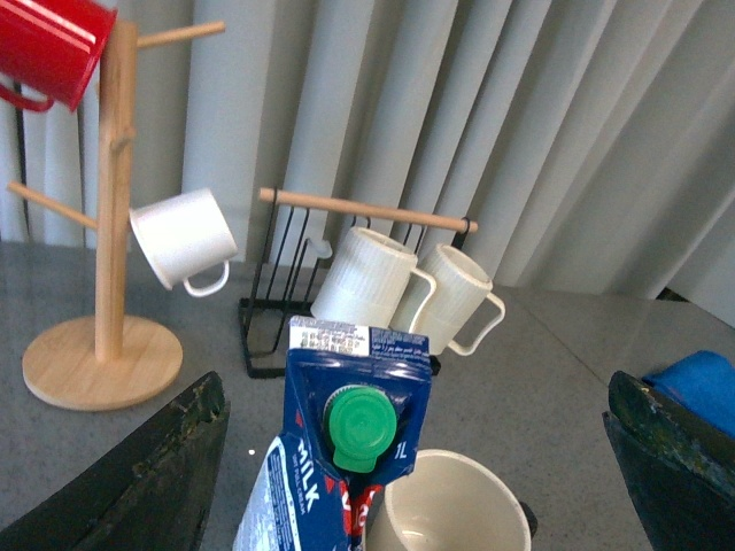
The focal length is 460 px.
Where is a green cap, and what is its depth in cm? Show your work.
Position in the image: (361, 413)
Edges: (361, 386), (361, 472)
Span in the image = 472 - 386 = 86 px
Real span ≈ 3.4 cm
Distance from the camera = focal length * real span / span in the image = 460 * 3.4 / 86 = 18.2 cm
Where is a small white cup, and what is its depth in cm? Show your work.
Position in the image: (182, 232)
Edges: (149, 261), (228, 226)
Span in the image = sqrt((228 - 149)^2 + (261 - 226)^2) = 86 px
Real span ≈ 6.7 cm
Distance from the camera = focal length * real span / span in the image = 460 * 6.7 / 86 = 35.8 cm
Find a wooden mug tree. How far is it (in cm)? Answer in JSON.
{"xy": [106, 361], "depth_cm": 40.6}
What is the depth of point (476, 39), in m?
0.565
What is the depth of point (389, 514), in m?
0.260
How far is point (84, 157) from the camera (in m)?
0.523
